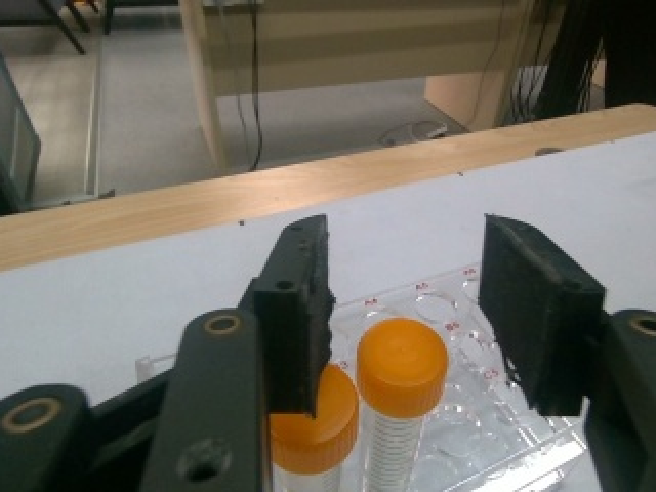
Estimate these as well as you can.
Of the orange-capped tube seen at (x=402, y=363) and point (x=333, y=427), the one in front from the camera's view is point (x=333, y=427).
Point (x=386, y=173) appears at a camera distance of 44 cm.
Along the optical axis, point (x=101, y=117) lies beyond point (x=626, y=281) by 182 cm.
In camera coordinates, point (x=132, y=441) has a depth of 7 cm.
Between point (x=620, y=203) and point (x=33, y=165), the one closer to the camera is point (x=620, y=203).
